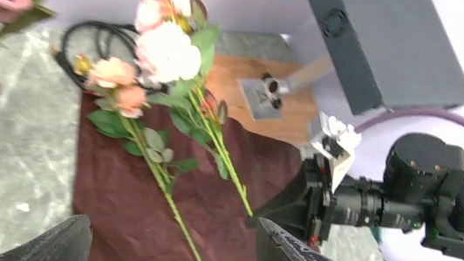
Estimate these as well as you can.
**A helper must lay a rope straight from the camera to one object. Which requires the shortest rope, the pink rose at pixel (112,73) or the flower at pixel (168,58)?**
the flower

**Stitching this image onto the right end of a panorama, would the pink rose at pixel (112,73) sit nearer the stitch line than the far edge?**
yes

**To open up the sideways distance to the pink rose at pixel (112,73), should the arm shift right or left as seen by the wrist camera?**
right

